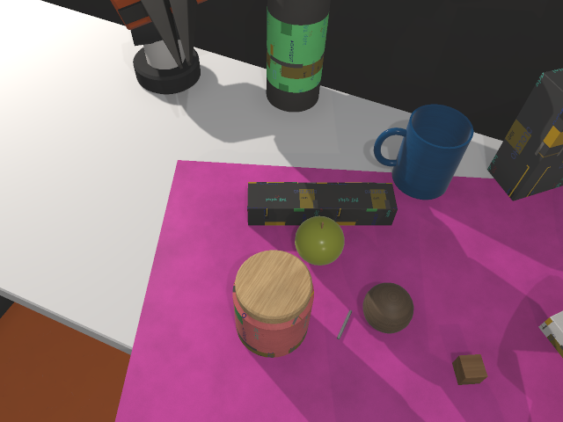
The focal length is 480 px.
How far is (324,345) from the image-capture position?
1.766 feet

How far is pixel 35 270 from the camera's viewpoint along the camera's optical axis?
0.58 meters

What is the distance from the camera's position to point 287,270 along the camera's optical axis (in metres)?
0.48

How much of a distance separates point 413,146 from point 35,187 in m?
0.51

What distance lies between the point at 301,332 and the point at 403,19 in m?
0.64

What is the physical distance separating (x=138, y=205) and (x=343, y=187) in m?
0.28

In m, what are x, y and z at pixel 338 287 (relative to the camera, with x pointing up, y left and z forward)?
(-0.094, -0.070, 0.583)

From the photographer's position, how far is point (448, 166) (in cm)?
61.6

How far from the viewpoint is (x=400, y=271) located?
60.0 cm

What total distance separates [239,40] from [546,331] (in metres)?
0.83

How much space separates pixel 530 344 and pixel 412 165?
259 mm

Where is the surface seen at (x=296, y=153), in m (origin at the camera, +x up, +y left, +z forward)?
(0.087, -0.023, 0.716)

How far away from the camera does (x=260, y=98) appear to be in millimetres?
787

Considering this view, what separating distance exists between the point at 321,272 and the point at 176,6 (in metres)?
0.34

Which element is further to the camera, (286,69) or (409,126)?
(286,69)

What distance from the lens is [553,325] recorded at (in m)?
0.54

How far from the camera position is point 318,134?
74.1cm

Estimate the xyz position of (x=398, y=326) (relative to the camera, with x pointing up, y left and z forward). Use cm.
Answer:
(-12.6, -12.8, 51.6)

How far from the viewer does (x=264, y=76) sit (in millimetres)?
822
